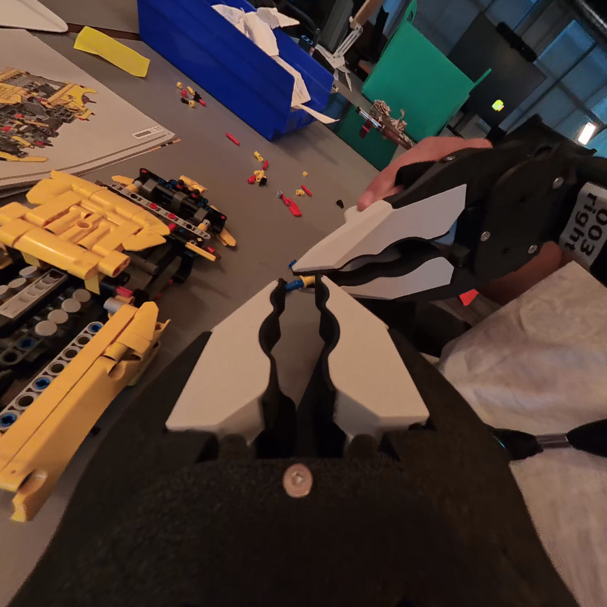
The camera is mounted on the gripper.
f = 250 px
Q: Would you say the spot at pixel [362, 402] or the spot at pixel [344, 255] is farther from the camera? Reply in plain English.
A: The spot at pixel [344, 255] is further.
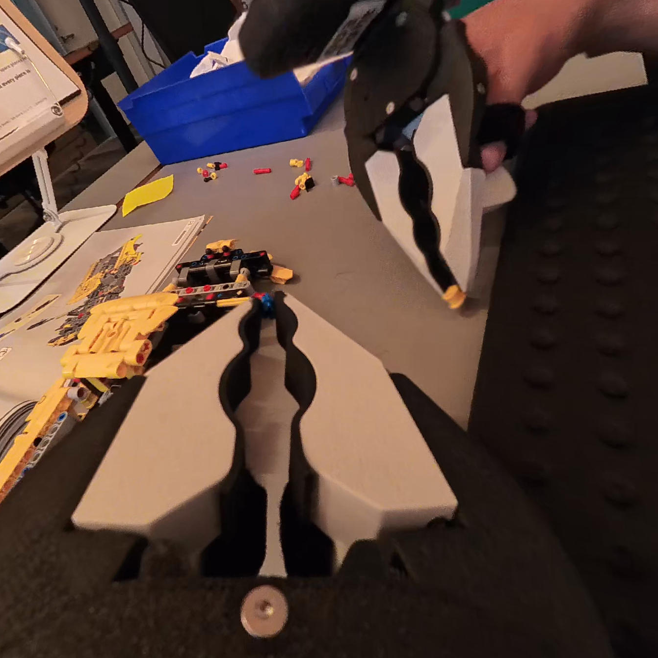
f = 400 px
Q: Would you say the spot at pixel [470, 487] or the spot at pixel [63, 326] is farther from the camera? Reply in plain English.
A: The spot at pixel [63, 326] is further.
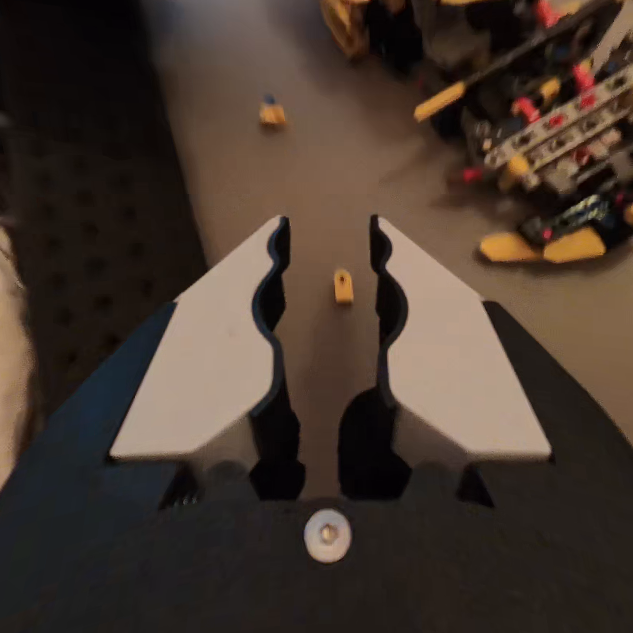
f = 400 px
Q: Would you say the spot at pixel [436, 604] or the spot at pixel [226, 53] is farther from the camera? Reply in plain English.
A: The spot at pixel [226, 53] is further.
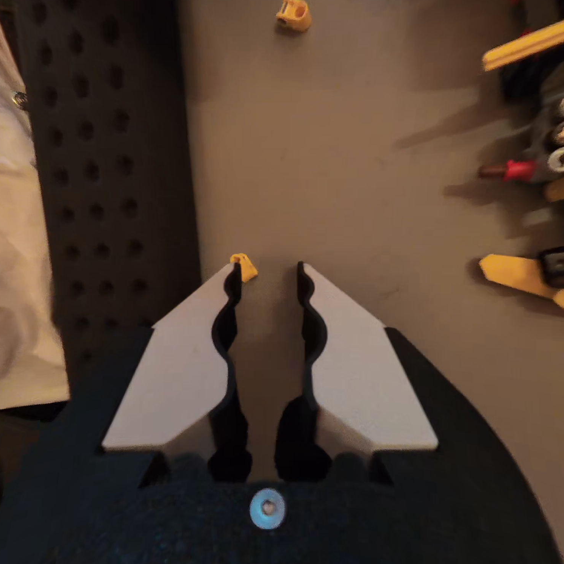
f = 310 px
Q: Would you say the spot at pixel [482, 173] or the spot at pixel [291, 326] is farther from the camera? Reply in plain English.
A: The spot at pixel [291, 326] is further.
